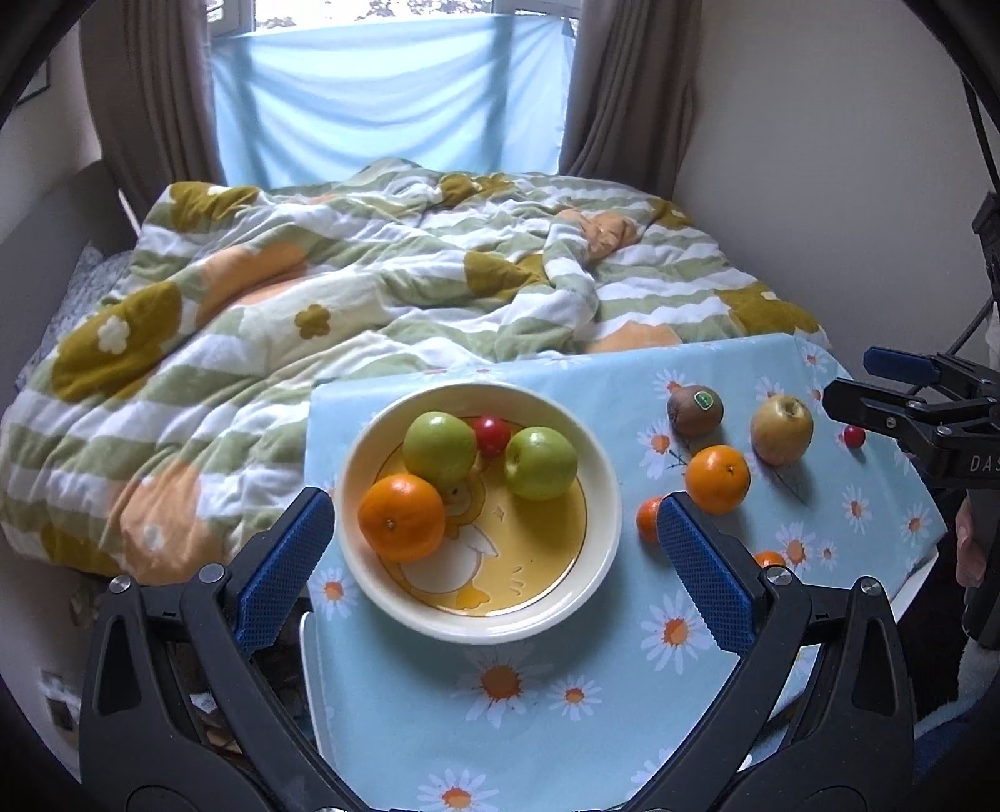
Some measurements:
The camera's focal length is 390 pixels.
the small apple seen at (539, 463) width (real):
0.051 meters
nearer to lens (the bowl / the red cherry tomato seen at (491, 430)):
The bowl
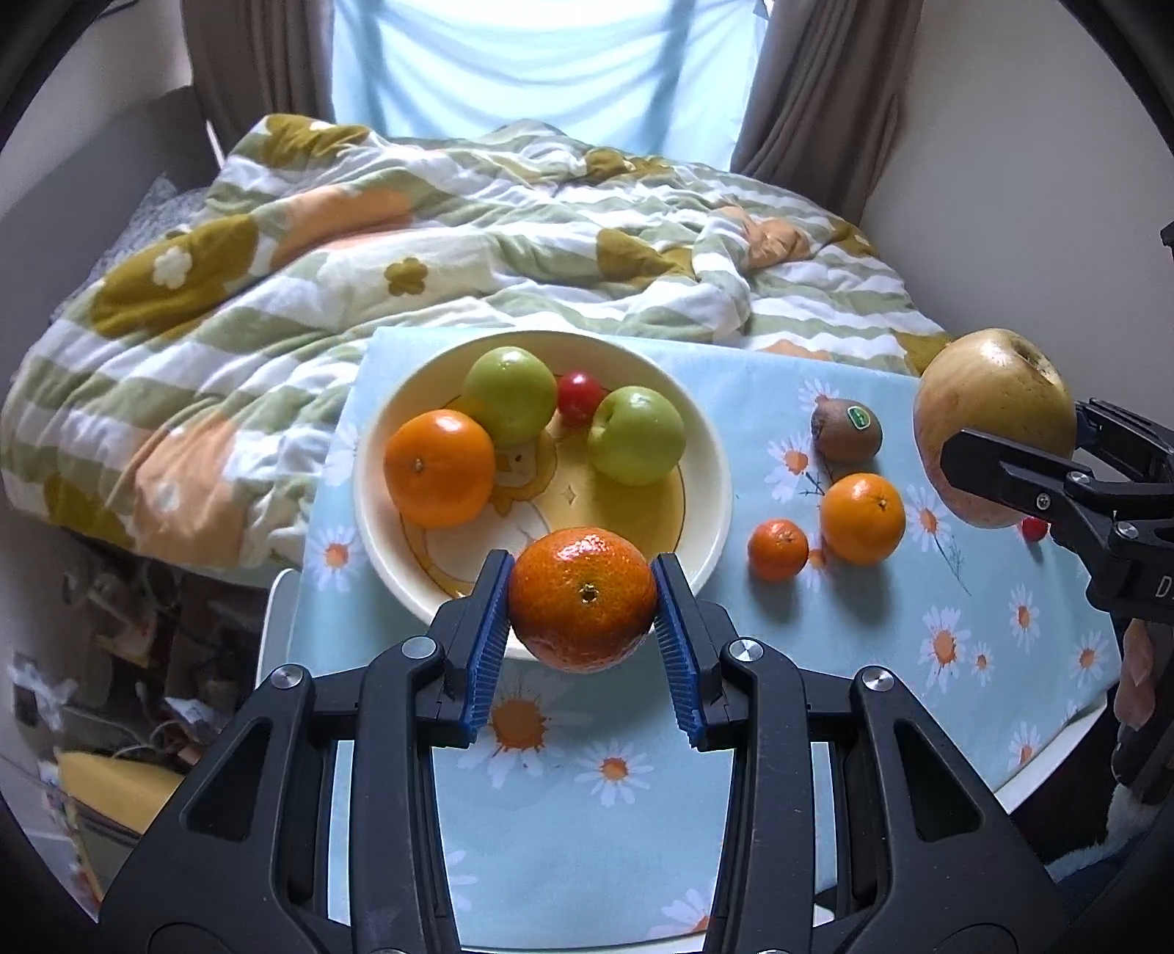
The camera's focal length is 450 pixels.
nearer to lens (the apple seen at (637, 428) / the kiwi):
The apple
